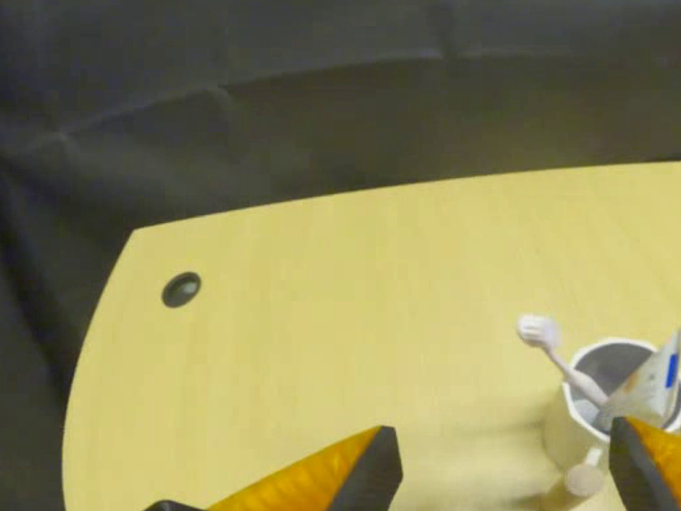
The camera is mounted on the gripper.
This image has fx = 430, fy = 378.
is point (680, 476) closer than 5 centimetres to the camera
no
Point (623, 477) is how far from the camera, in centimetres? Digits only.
9.4
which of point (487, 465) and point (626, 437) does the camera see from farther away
point (487, 465)
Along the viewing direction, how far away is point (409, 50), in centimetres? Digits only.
39.9
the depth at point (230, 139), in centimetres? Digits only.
50.7
